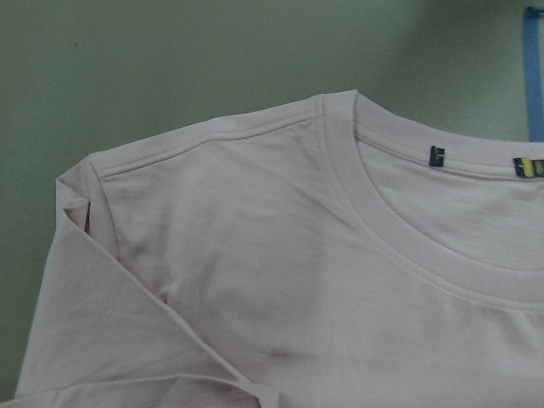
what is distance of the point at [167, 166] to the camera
24.3 cm
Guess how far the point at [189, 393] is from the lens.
20.0 cm
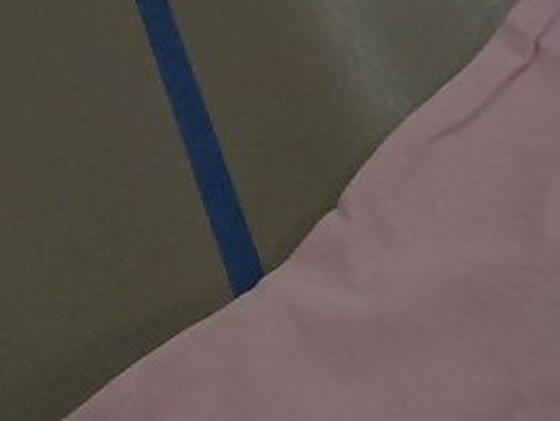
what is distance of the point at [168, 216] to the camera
28.7 cm
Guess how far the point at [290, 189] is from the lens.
29.0 cm
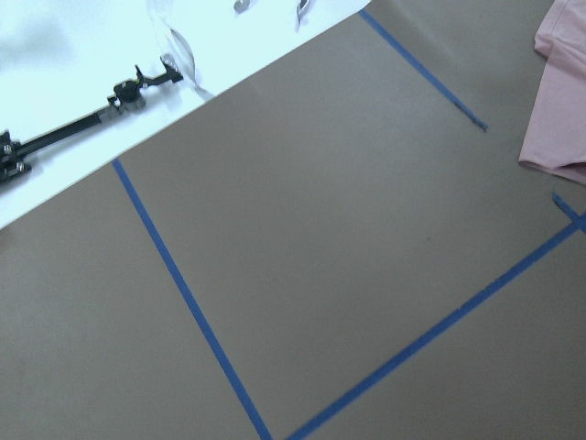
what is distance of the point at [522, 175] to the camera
49.5 cm
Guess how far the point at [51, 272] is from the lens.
51.3 cm
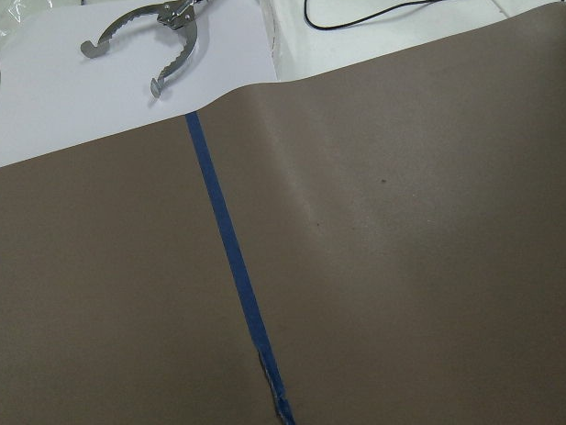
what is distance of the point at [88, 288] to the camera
29.3 cm
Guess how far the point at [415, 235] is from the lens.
29.8 cm
